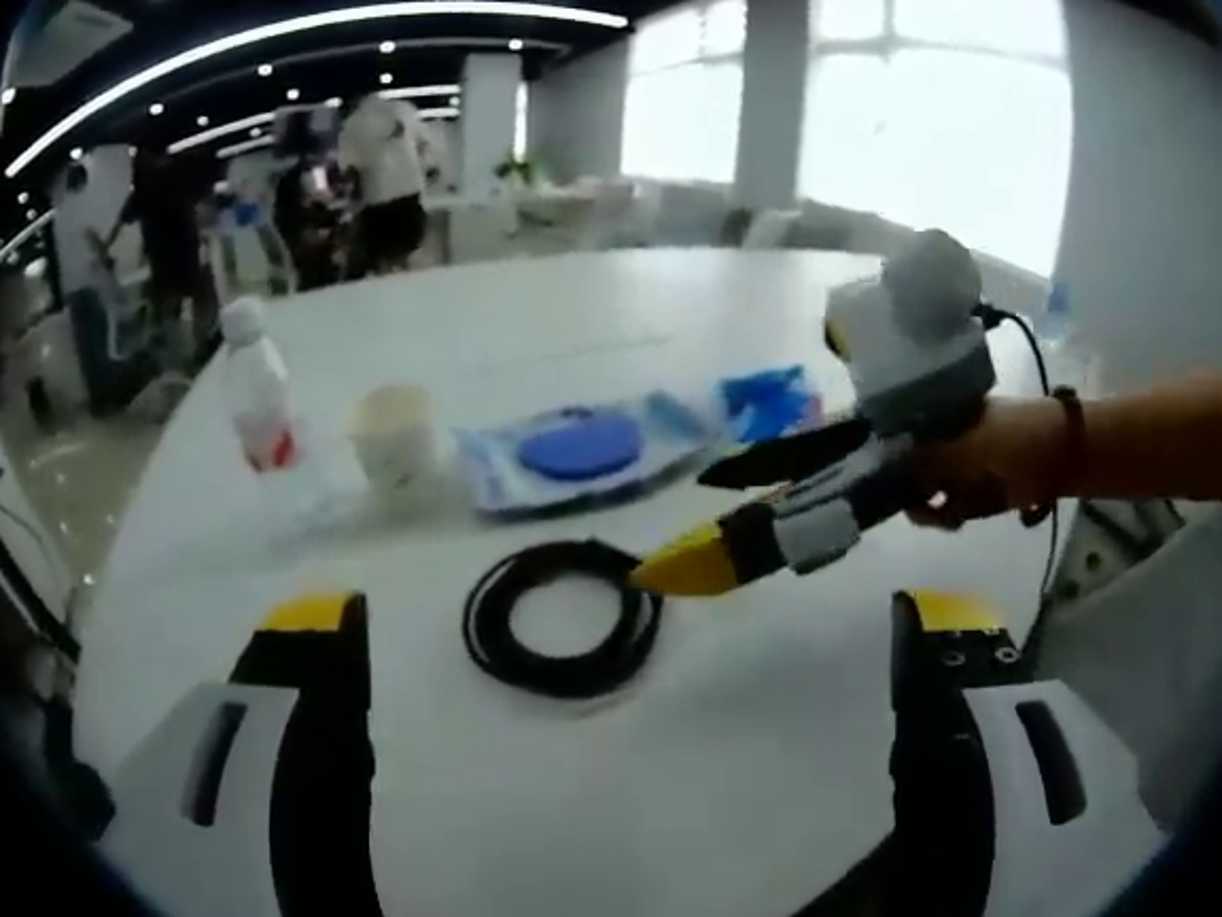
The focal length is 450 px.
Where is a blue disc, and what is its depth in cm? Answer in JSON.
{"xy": [578, 453], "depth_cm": 36.9}
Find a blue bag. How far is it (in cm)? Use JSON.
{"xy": [773, 404], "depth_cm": 45.1}
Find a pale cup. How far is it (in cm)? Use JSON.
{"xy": [399, 440], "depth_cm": 26.9}
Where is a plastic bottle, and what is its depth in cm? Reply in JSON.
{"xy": [259, 393], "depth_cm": 21.6}
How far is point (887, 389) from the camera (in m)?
0.154
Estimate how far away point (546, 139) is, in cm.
550.7
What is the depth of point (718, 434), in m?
0.409
